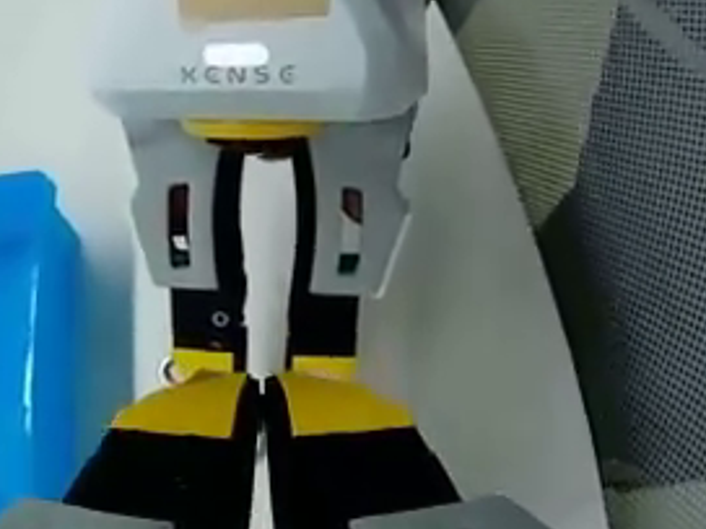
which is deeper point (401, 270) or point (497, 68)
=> point (497, 68)
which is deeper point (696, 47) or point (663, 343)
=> point (663, 343)
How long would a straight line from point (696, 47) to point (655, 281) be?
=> 12.4 centimeters
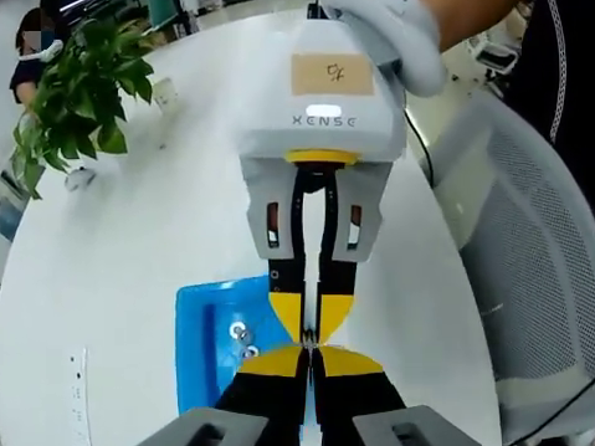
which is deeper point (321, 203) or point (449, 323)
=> point (321, 203)
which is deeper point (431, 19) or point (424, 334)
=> point (424, 334)
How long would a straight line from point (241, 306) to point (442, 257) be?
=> 25.9 centimeters
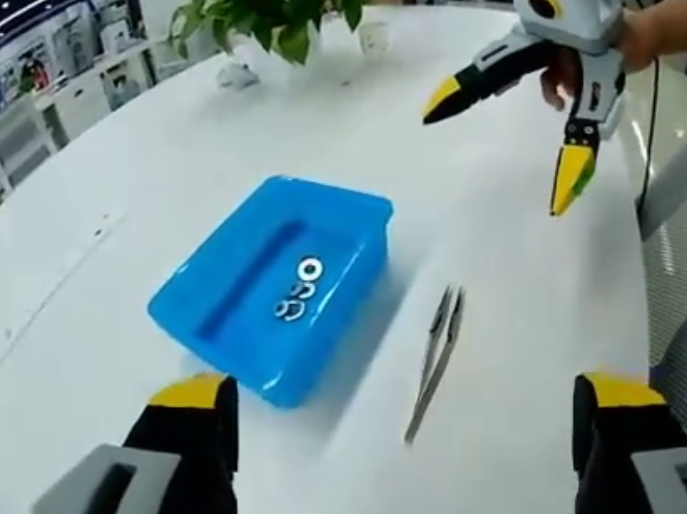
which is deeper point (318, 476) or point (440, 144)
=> point (440, 144)
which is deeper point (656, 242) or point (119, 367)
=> point (656, 242)
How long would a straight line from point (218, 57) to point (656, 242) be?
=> 189.6 centimeters
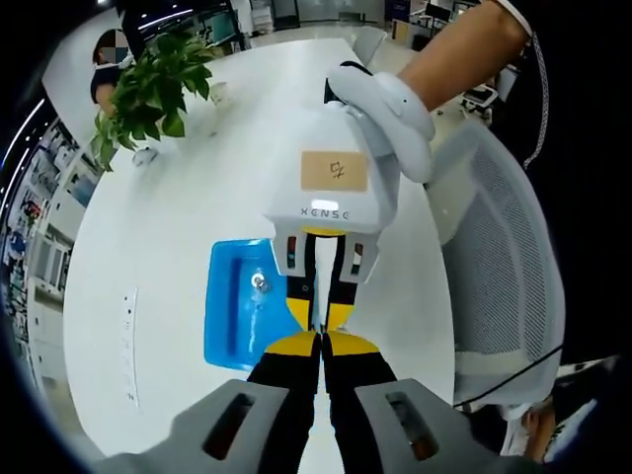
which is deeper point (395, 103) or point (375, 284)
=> point (375, 284)
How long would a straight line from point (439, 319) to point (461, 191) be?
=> 22.7 centimeters
